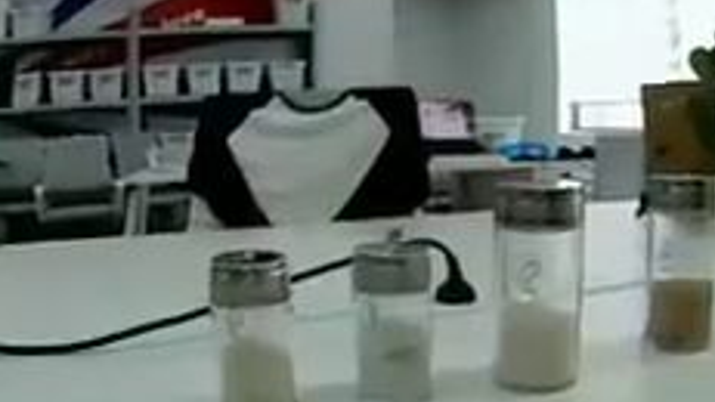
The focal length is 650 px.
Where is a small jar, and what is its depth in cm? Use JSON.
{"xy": [537, 255], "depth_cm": 36.0}
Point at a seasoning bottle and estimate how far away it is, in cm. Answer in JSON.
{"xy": [391, 270], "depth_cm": 35.1}
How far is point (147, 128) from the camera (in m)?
4.746
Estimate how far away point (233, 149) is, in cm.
125.5
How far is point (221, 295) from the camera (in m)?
0.329
